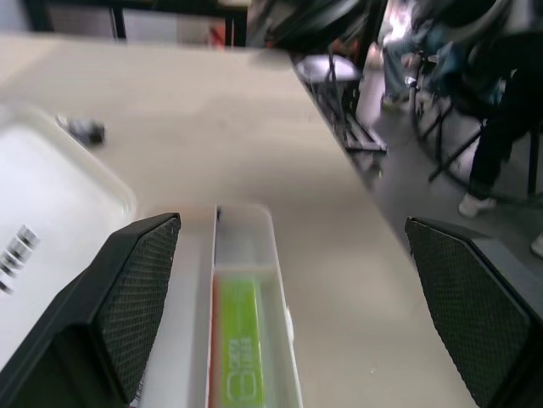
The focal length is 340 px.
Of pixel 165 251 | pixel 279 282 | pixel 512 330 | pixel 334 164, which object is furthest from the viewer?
pixel 334 164

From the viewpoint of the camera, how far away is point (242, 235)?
0.771 ft

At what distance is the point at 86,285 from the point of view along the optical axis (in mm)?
63

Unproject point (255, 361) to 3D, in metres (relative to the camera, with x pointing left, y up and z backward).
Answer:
(0.007, -0.073, -0.156)

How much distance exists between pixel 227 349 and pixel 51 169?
5.15 inches

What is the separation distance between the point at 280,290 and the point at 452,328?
0.389 feet

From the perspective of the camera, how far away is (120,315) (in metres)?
0.064

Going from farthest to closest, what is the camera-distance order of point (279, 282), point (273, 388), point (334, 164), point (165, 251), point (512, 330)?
point (334, 164) > point (279, 282) > point (273, 388) > point (165, 251) > point (512, 330)

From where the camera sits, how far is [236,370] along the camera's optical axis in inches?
5.97

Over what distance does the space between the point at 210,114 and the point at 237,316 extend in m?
0.297

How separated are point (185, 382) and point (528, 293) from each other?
5.79 inches

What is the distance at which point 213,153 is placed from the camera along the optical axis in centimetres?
33.6

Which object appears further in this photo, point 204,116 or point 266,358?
point 204,116

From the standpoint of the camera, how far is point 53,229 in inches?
6.25

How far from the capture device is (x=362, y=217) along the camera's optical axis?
10.85 inches

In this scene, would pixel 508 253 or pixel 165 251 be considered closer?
pixel 508 253

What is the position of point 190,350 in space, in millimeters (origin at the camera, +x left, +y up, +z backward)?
(41, -74, -171)

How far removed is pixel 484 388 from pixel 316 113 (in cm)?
41.4

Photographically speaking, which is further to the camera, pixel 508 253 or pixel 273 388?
pixel 273 388

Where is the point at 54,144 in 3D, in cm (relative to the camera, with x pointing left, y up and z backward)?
(12.0, 3.4, -18.4)

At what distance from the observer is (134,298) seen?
69 mm

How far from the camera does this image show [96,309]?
0.190ft

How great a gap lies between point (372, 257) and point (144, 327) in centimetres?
19.2
